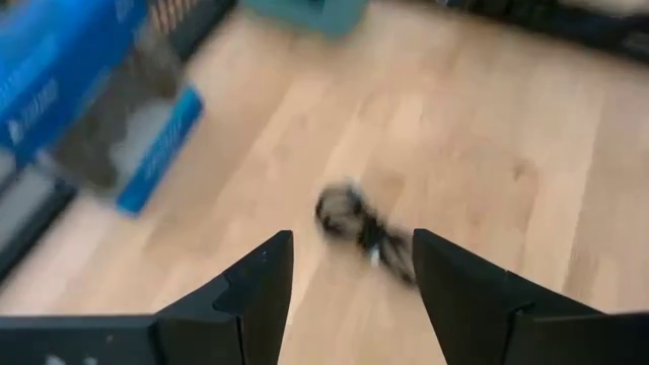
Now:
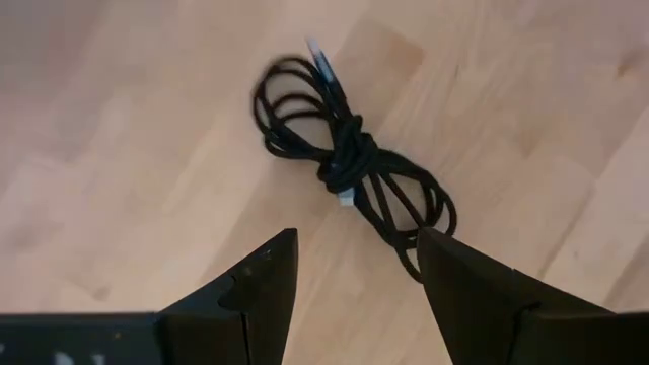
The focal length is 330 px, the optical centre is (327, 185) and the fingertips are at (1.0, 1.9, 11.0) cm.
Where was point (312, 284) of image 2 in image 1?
[360, 325]
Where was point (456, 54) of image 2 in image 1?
[423, 176]
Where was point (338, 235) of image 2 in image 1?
[372, 291]
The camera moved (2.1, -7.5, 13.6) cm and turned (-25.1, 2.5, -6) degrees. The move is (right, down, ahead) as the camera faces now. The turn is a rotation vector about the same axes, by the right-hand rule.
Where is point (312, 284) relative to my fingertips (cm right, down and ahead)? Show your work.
Match in image 1: (360, 325)
Lens distortion: small
Corrected for the turn = (360, 325) rotated by (25.1, -2.5, 6) degrees = (337, 175)
Parallax in y = 175 - 284 = -109 px
Pixels from centre = 175 - 185 = -10 px
Depth = (focal length × move down - pixels from centre × move ahead) / parallax = (330 × (-7.5) - (-10) × 13.6) / (-109) = (-2475 - (-136)) / (-109) = -2339 / (-109) = 21.5 cm
Right of the camera = (x - centre x) × depth / focal length = (312 - 327) × 21.5 / 330 = -1.0 cm
Down from the camera = (y - centre y) × depth / focal length = (284 - 185) × 21.5 / 330 = 6.5 cm
From the fingertips = (right, down, depth) - fingertips = (-1.0, 6.5, 21.5) - (1.0, 1.9, 11.0) = (-2.0, 4.6, 10.5) cm
Would the fingertips close on that exact spot? no
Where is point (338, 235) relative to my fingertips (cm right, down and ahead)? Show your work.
Match in image 1: (372, 291)
Lens distortion: small
Corrected for the turn = (372, 291) rotated by (25.1, -2.5, 6) degrees = (352, 146)
Parallax in y = 146 - 235 = -89 px
Pixels from centre = 146 - 185 = -39 px
Depth = (focal length × move down - pixels from centre × move ahead) / parallax = (330 × (-7.5) - (-39) × 13.6) / (-89) = (-2475 - (-530.4)) / (-89) = -1944.6 / (-89) = 21.8 cm
Right of the camera = (x - centre x) × depth / focal length = (338 - 327) × 21.8 / 330 = 0.7 cm
Down from the camera = (y - centre y) × depth / focal length = (235 - 185) × 21.8 / 330 = 3.3 cm
From the fingertips = (right, down, depth) - fingertips = (0.7, 3.3, 21.8) - (1.0, 1.9, 11.0) = (-0.3, 1.4, 10.8) cm
Would the fingertips close on that exact spot? no
